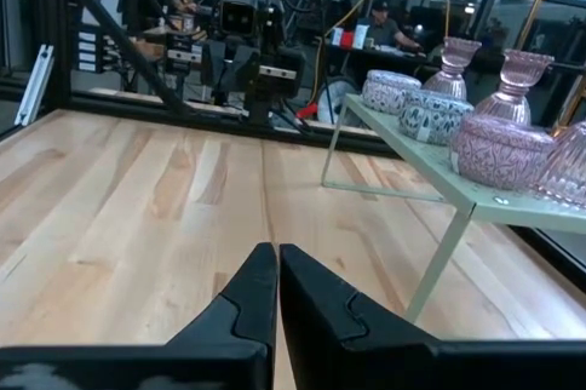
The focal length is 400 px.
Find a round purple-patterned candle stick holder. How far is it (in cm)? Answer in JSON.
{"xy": [500, 149], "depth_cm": 26.6}
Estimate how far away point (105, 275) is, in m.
0.338
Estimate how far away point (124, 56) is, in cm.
69.4
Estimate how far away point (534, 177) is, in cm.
27.7
